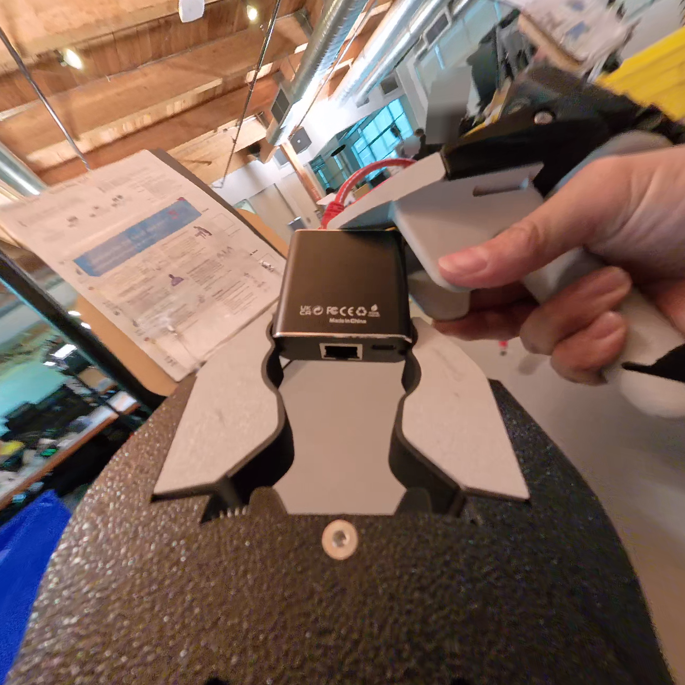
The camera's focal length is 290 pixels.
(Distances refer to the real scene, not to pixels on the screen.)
Q: How far from the spot at pixel (473, 202) is the spot at pixel (349, 182)?
A: Around 3.1 inches, point to point.
Q: Which is the closer of the two, the spot at pixel (473, 202) or the spot at pixel (307, 25)?
A: That would be the spot at pixel (473, 202).
Q: What's the straight distance from the spot at pixel (307, 25) over to the spot at pixel (168, 169)?
A: I get 224.5 inches.
